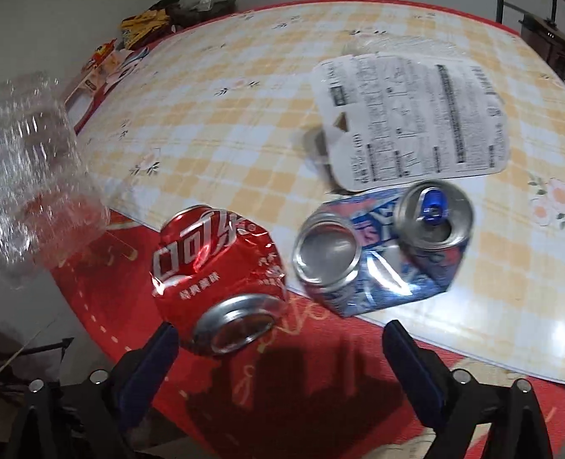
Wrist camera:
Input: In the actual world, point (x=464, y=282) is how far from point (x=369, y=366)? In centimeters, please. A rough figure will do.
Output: about 9 centimeters
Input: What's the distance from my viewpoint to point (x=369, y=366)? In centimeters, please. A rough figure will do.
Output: about 15 centimeters
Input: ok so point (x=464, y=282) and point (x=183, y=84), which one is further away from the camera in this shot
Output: point (x=183, y=84)
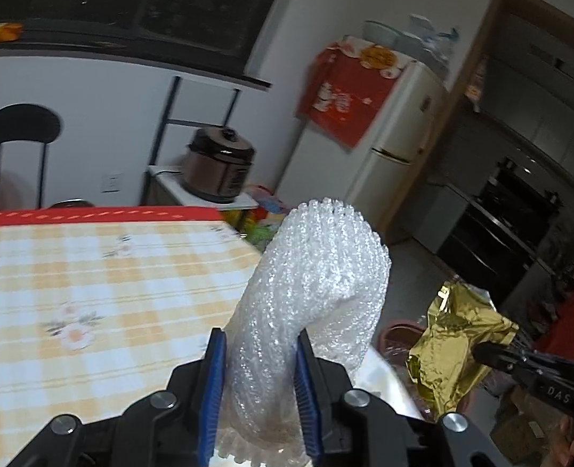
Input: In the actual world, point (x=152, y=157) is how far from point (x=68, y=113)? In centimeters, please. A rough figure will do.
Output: about 48 centimeters
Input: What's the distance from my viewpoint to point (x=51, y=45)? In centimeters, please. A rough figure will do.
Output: about 78 centimeters
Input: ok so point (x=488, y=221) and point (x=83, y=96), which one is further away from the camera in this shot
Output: point (x=488, y=221)
